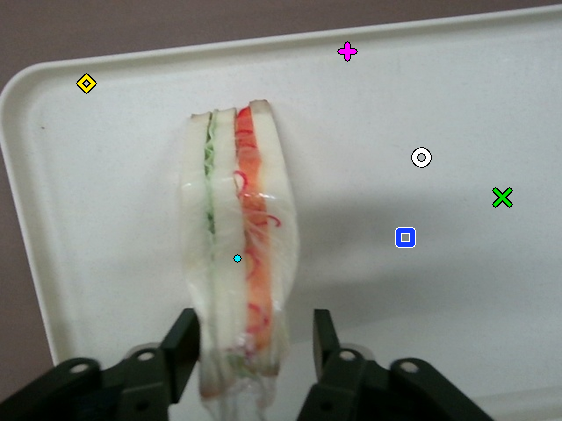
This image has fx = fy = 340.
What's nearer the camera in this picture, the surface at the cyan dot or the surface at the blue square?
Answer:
the surface at the cyan dot
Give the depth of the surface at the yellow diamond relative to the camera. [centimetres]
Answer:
19.6 centimeters
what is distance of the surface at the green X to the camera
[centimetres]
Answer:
21.7 centimeters
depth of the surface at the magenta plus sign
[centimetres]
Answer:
20.0 centimeters
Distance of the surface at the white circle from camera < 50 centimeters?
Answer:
yes
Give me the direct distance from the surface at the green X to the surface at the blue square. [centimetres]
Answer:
6.8 centimeters
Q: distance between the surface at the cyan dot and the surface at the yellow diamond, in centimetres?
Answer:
14.9 centimeters
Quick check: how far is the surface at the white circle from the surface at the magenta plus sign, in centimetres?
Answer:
7.9 centimeters
